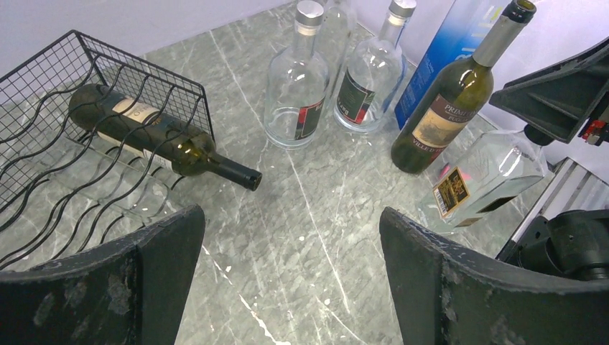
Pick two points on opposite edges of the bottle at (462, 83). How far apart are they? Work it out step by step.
Real span ≈ 7.0 cm
Edges: (444, 67), (485, 103)
Span in the image = √((485 - 444)² + (103 - 67)²) = 55 px
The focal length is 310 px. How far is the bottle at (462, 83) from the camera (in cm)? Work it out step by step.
Depth = focal length · real span / span in the image = 310 · 7.0 / 55 = 39.5 cm
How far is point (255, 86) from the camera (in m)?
0.608
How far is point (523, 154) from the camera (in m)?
0.339
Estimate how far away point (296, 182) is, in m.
0.511
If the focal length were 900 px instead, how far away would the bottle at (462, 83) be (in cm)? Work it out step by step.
Depth = focal length · real span / span in the image = 900 · 7.0 / 55 = 114.5 cm
